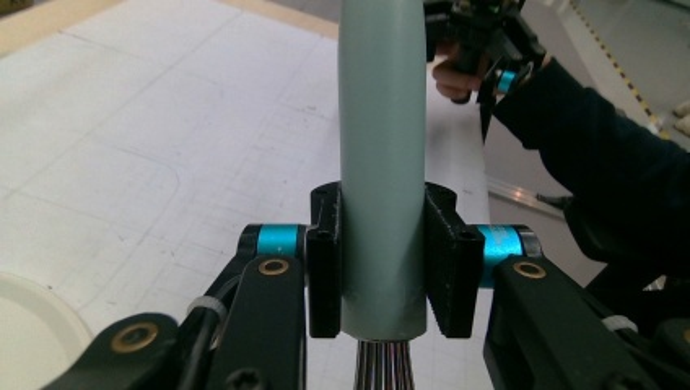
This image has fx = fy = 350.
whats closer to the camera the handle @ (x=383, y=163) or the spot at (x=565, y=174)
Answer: handle @ (x=383, y=163)
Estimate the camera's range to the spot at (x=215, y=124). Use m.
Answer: 0.35
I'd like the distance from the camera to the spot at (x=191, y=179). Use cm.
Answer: 30
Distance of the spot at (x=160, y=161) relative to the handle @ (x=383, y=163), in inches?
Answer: 11
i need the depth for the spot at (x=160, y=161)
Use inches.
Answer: 12
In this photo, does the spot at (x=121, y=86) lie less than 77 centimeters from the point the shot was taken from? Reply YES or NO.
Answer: YES.
